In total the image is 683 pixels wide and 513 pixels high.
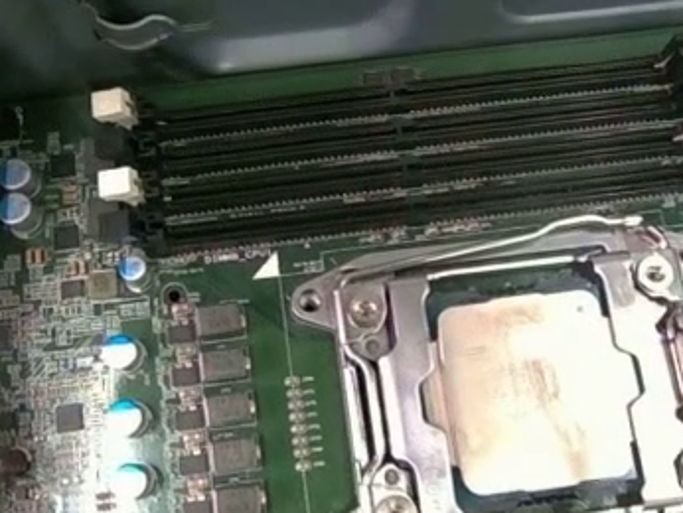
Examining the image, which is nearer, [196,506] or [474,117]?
[196,506]

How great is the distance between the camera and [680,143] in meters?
0.20

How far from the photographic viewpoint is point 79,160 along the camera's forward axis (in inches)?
7.74

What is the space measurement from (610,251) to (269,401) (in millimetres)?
89

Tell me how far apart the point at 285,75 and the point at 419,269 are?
6.2cm

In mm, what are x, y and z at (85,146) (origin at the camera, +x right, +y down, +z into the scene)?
(-65, -28, 198)

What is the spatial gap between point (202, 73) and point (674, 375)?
137mm

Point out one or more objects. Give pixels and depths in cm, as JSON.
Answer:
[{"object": "motherboard", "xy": [32, 186], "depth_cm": 19.0}, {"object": "cpu cover", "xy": [389, 415], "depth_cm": 17.6}]

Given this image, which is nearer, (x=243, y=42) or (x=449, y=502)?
(x=449, y=502)

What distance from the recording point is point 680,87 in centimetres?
19.8

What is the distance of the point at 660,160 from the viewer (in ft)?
0.66

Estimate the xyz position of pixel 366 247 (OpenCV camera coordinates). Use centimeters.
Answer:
(0.6, -0.2, 19.2)

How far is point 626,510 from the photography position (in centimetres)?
17.2

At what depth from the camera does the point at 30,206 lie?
184 millimetres

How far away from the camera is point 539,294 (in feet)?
0.60

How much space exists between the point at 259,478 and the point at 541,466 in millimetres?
63

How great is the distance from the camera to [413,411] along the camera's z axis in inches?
6.93
